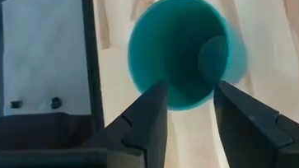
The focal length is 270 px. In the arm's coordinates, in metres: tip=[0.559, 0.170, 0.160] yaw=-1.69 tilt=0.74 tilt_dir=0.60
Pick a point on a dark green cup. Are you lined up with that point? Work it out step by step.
Dark green cup: at (185, 55)
Going straight down, the gripper lands at: (272, 92)
Error right in the picture ≈ -0.073 m
Error up in the picture ≈ 0.035 m
Picture right, in the arm's axes = (cos(yaw), sin(yaw)) = (cos(-1.69), sin(-1.69)) = (-0.119, -0.993)
Picture up, in the arm's axes = (-sin(yaw), cos(yaw)) = (0.993, -0.119)
Move = error right · picture right + error up · picture up = -0.073 · (-0.119, -0.993) + 0.035 · (0.993, -0.119) = (0.043, 0.068) m
Target = tip + move = (0.559, 0.170) + (0.043, 0.068) = (0.602, 0.238) m
Distance to move = √(0.043² + 0.068²) = 0.080 m
Lined up (within 0.02 m)? 0.080 ≥ 0.02, so no
